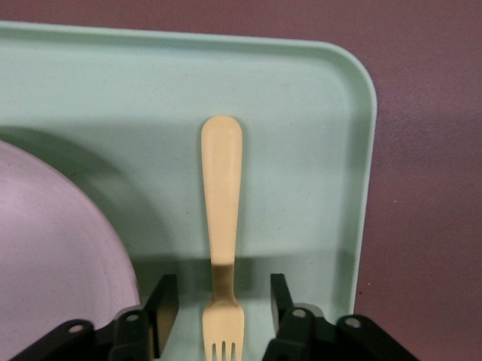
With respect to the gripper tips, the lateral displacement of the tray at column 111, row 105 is 60 mm to the left.
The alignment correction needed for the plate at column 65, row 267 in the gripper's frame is 90 mm to the left and 10 mm up.
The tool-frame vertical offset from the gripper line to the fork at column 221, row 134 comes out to 85 mm up.
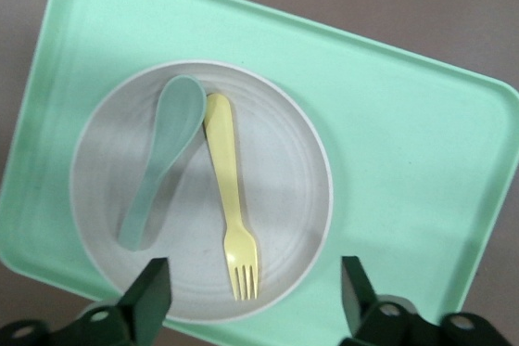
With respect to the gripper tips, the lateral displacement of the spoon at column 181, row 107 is 61 mm to the left.
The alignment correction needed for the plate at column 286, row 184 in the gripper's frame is 18 mm to the right and 10 mm up.
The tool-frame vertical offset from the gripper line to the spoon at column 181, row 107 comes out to 71 mm up.
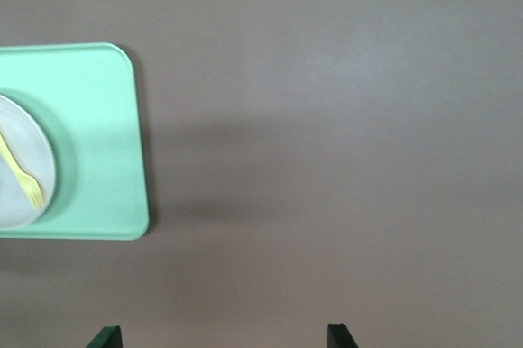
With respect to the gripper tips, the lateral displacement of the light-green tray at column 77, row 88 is 214 mm to the left.
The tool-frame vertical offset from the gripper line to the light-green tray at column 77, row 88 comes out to 177 mm up.
